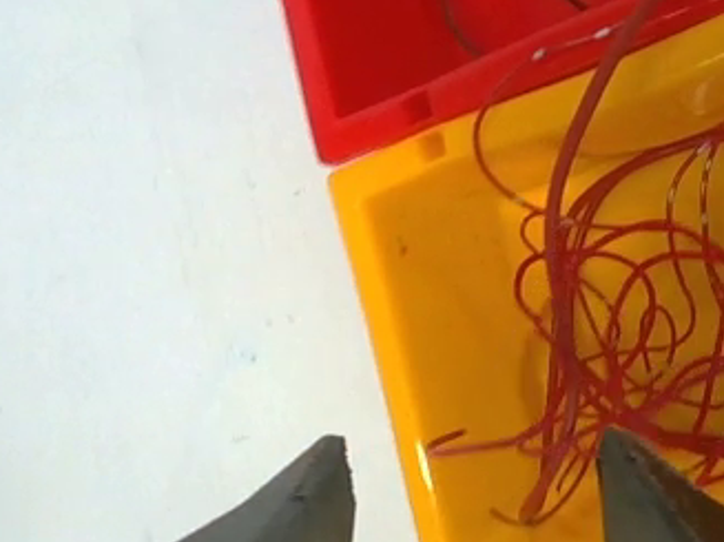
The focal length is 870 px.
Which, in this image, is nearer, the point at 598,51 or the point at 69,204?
the point at 598,51

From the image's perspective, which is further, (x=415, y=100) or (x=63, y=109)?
(x=63, y=109)

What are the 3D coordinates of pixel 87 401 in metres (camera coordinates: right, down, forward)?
(-0.131, 0.064, 0.433)

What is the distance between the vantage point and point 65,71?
16.63 inches

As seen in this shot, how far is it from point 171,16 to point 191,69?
0.02 m

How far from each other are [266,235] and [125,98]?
3.86 inches

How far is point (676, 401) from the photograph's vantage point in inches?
9.98

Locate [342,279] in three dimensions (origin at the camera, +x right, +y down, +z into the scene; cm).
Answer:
(-0.7, 0.4, 33.5)

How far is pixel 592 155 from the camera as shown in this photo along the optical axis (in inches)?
9.16

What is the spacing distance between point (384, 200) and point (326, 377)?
0.13 meters

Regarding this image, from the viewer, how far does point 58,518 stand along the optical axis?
45.5cm

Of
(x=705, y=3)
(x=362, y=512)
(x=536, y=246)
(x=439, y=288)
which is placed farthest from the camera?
(x=362, y=512)

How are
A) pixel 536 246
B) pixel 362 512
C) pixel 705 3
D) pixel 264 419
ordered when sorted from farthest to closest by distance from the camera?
pixel 264 419 > pixel 362 512 > pixel 536 246 > pixel 705 3

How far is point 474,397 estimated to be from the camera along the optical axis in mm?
248

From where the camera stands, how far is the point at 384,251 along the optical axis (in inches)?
9.12

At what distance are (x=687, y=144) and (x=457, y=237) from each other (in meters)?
0.07

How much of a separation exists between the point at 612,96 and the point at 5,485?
1.340 feet

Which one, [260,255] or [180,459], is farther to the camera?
[180,459]

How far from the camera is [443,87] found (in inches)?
8.39

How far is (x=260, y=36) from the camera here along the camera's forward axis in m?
0.35

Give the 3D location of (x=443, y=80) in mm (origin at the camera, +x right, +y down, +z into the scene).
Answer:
(20, -46, 213)

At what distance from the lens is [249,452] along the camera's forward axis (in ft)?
1.22

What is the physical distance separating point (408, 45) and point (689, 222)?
3.92 inches
